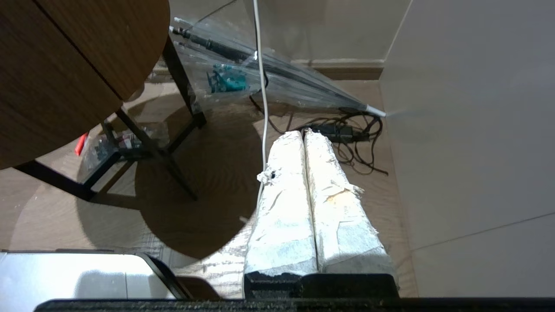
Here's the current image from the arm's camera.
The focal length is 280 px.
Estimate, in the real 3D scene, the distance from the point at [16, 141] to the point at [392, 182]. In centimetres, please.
72.5

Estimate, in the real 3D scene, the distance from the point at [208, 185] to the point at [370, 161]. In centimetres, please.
44.3

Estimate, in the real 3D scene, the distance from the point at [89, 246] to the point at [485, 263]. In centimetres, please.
83.6

